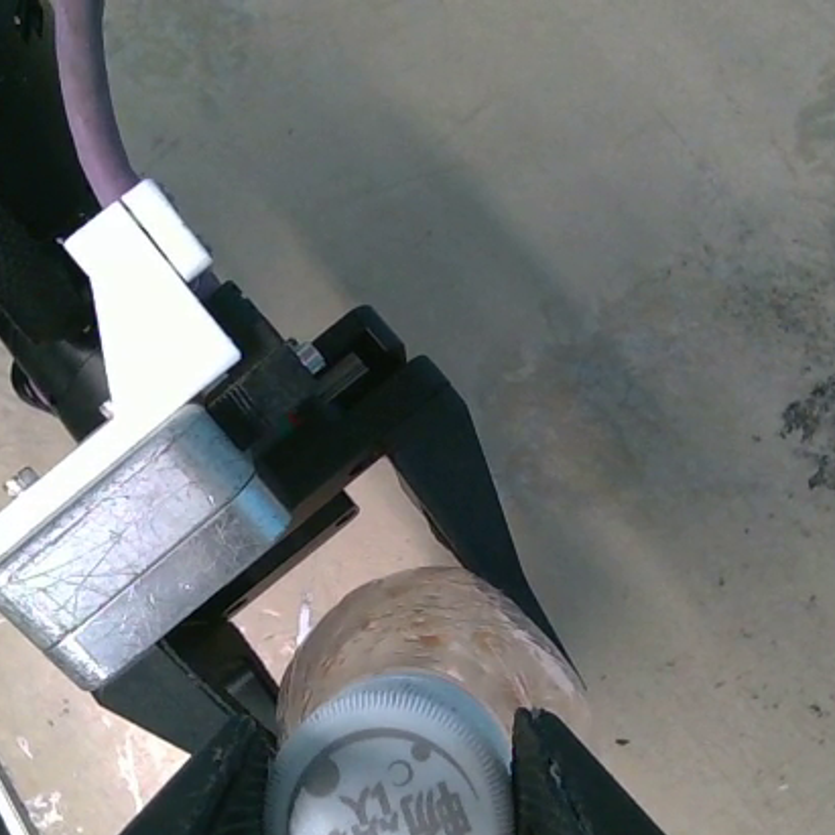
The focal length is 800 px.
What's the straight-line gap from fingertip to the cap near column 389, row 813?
8 mm
